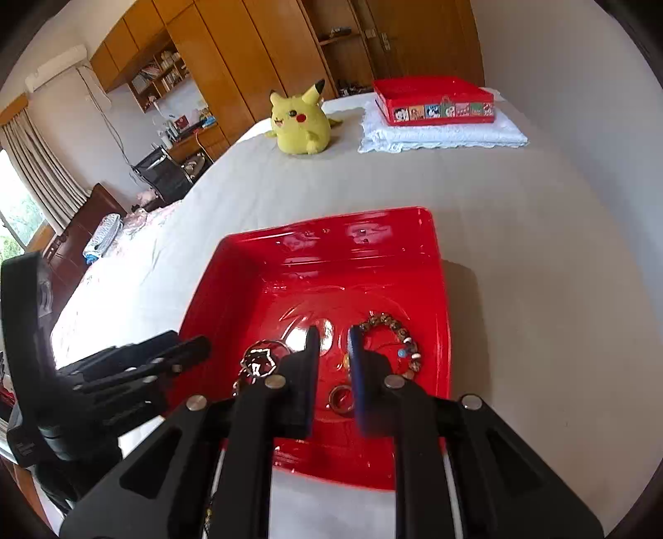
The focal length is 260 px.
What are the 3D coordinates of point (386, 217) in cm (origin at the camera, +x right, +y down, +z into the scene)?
(5.3, -5.3, 24.0)

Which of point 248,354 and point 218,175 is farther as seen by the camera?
point 218,175

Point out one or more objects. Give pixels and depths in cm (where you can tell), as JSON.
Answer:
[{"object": "red tin box", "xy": [435, 99], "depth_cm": 38.7}, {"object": "yellow plush toy", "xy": [300, 120], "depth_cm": 44.3}, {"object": "small brown ring", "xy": [336, 409]}, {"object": "red tray", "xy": [323, 268], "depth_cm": 30.5}, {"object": "brown bead bracelet", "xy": [390, 319]}]

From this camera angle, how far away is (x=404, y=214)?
0.763 ft

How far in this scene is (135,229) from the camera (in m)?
1.639

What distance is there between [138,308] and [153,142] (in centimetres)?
299.6

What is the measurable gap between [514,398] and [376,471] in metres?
0.130

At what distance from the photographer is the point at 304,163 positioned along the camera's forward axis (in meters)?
0.505

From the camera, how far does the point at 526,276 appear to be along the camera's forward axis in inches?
8.45

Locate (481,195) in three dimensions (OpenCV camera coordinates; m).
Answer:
(0.211, -0.109, 0.305)

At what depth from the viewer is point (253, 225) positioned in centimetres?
41.6

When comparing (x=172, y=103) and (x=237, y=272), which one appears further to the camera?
(x=172, y=103)

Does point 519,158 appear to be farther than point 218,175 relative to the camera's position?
No

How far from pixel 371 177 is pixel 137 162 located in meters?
3.026

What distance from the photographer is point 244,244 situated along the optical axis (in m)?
0.307

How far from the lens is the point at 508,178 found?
1.018 ft

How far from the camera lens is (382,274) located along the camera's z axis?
275 millimetres

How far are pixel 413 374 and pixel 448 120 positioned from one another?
19.19 inches
